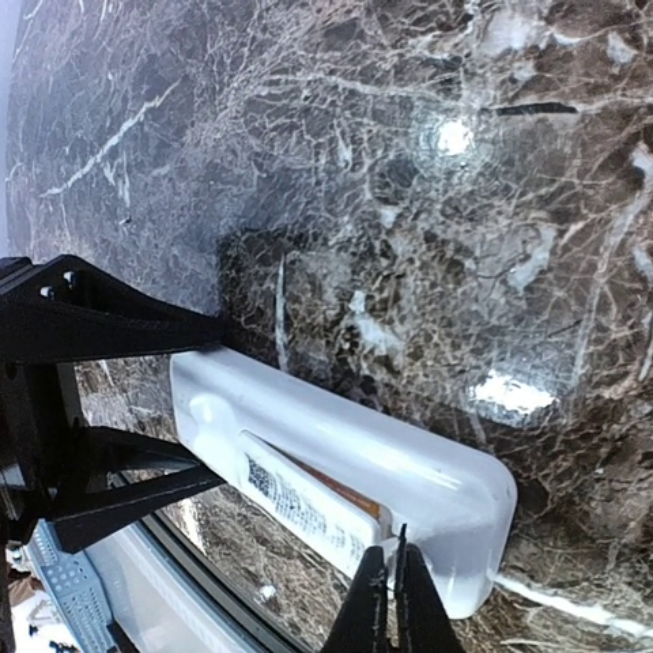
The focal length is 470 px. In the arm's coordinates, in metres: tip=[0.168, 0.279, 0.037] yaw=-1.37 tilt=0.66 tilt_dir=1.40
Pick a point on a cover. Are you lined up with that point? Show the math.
Cover: at (294, 506)
Spot straight below the gripper: (414, 543)
Error right in the image: about -0.035 m
Error up in the image: about -0.001 m
Image right, in the arm's axes = (cos(yaw), sin(yaw)) = (cos(-1.37), sin(-1.37)) = (0.199, -0.980)
Image up, in the arm's axes = (-sin(yaw), cos(yaw)) = (0.980, 0.199)
Move = error right * image right + error up * image up = -0.035 * (0.199, -0.980) + (-0.001) * (0.980, 0.199) = (-0.008, 0.034) m
Target = tip + move = (0.168, 0.279) + (-0.008, 0.034) = (0.160, 0.313) m
Length of the move = sqrt((-0.008)^2 + 0.034^2) = 0.035 m
Lined up (within 0.02 m)? 0.035 >= 0.02, so no
